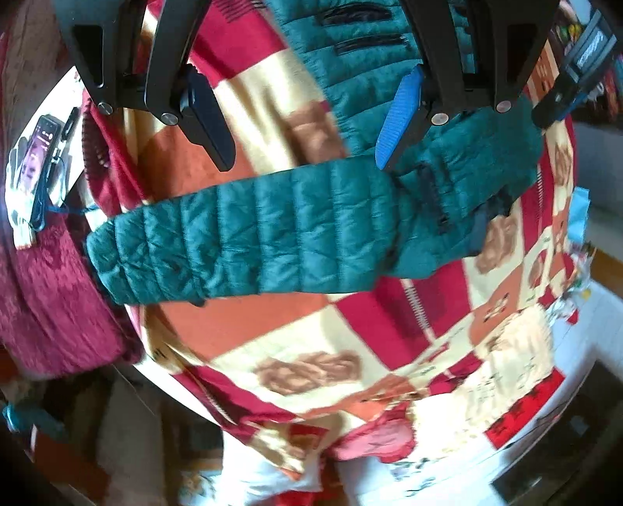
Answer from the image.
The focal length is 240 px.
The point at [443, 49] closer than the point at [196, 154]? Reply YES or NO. YES.
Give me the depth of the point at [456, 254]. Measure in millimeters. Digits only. 363
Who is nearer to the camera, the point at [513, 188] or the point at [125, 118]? point at [125, 118]
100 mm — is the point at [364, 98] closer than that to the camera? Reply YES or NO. NO.
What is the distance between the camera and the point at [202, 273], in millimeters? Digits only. 290
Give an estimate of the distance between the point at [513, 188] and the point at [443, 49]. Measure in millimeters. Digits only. 507
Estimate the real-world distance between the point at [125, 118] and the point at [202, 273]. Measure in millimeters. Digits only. 228
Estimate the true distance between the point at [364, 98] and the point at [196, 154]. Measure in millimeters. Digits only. 218
